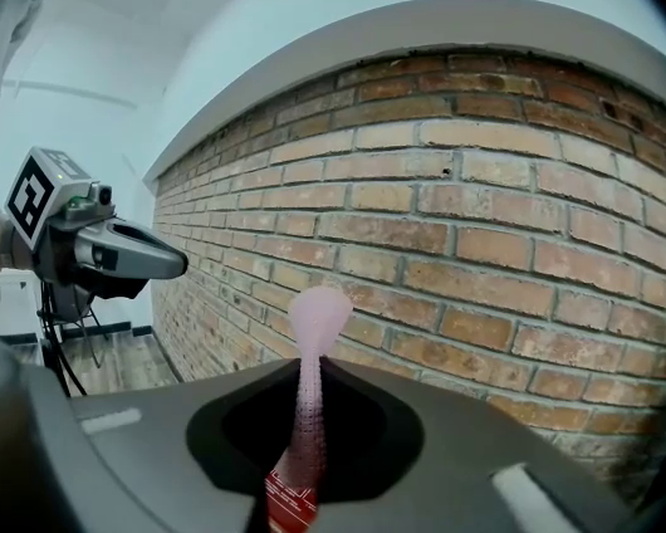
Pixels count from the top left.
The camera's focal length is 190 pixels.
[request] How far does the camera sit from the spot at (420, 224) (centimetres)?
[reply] 28.4 cm
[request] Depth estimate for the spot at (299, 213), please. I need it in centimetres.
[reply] 40.1 cm
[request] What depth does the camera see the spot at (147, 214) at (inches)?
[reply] 46.9 in
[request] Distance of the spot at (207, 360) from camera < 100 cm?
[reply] yep
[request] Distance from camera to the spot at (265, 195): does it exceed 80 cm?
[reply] nope
